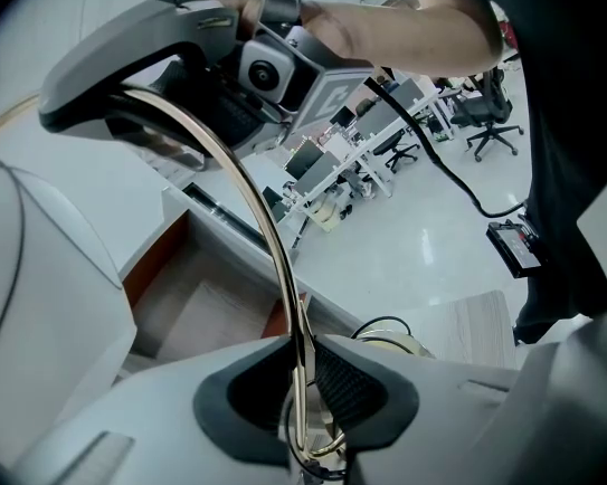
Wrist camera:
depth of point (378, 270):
1.61 meters
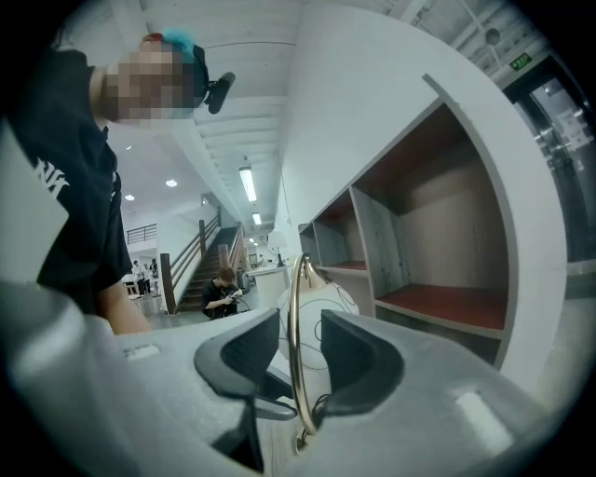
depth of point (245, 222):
4.69 meters
